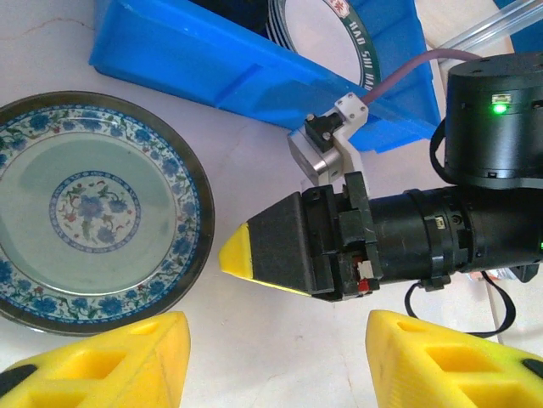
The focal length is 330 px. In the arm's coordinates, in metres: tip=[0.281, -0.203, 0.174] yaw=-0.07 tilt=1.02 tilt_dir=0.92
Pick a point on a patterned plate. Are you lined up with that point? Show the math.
Patterned plate: at (93, 208)
Where the gripper would land, going straight down: (109, 326)
Offset right in the image ≈ -0.021 m
Offset up in the image ≈ 0.071 m
Image right, in the arm's axes = (cos(yaw), sin(yaw)) = (cos(-0.07), sin(-0.07)) = (0.998, -0.070)
Image up, in the arm's axes = (-sin(yaw), cos(yaw)) = (0.070, 0.998)
Move = offset right × image right + offset up × image up = -0.021 × (0.998, -0.070) + 0.071 × (0.070, 0.998) = (-0.016, 0.072) m
Goal = tip + move = (0.281, -0.203) + (-0.016, 0.072) = (0.265, -0.131) m
Distance to move = √((-0.016)² + 0.072²) = 0.074 m
Lined up (within 0.02 m)? 0.074 ≥ 0.02, so no
